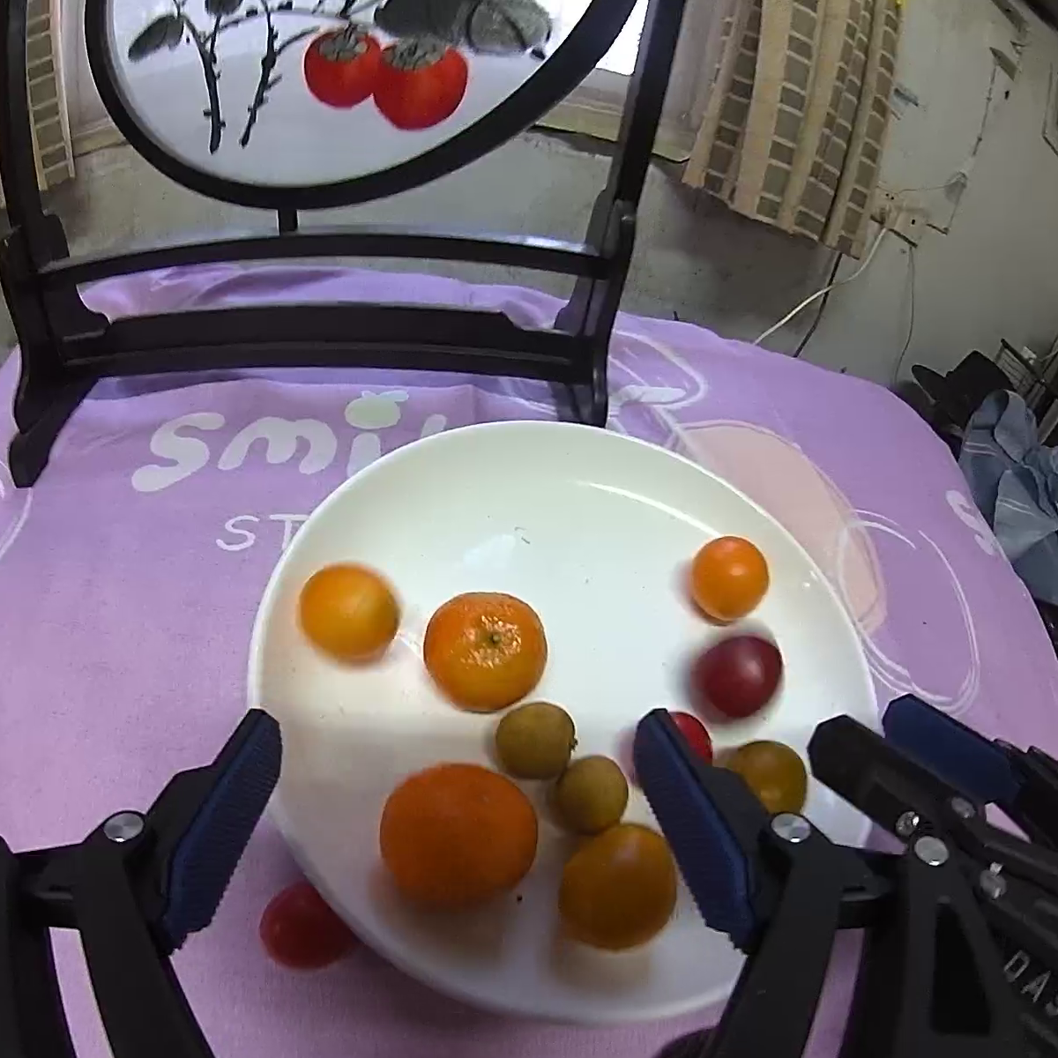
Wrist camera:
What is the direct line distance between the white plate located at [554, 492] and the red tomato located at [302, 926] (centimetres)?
Straight line: 21.3cm.
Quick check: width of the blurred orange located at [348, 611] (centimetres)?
3.7cm, roughly.
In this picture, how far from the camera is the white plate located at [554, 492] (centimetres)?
25.8cm or so.
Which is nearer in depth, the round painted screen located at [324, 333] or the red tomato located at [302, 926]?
The red tomato is nearer the lens.
